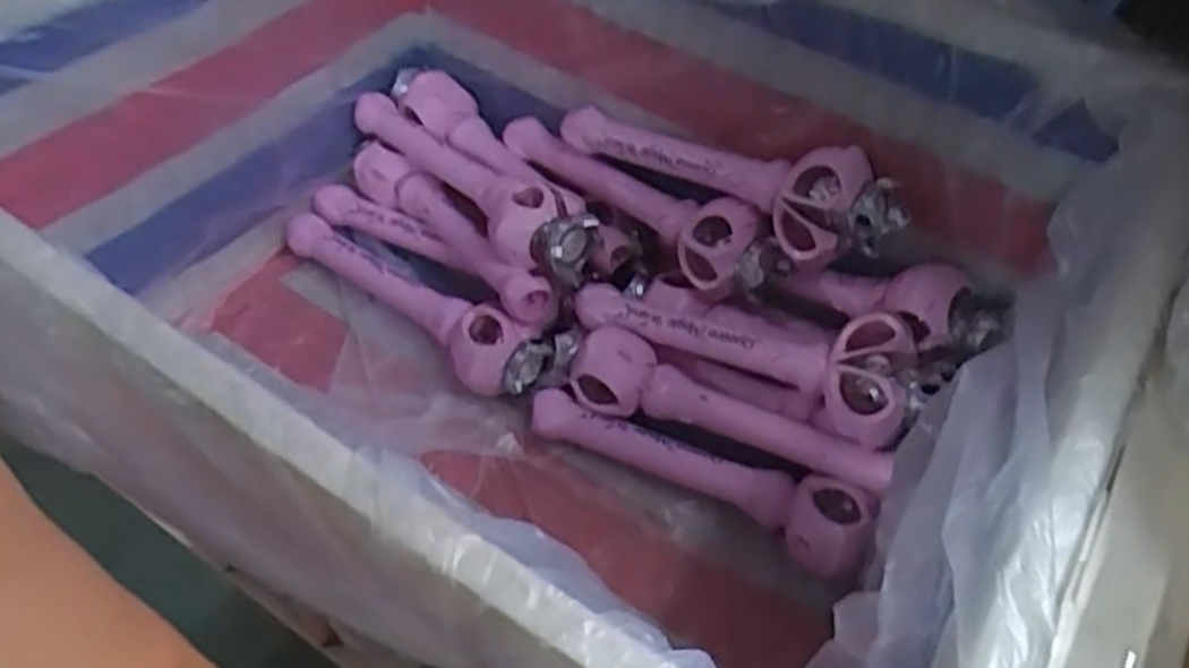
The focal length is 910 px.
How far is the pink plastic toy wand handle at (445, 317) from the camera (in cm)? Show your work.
Endpoints: (286, 235), (512, 359)
Actual span ~ 26.8 cm
Span in pixels = sqrt((512 - 286)**2 + (359 - 235)**2) = 258 px
Depth = focal length * actual span / span in pixels = 910 * 26.8 / 258 = 94.5 cm
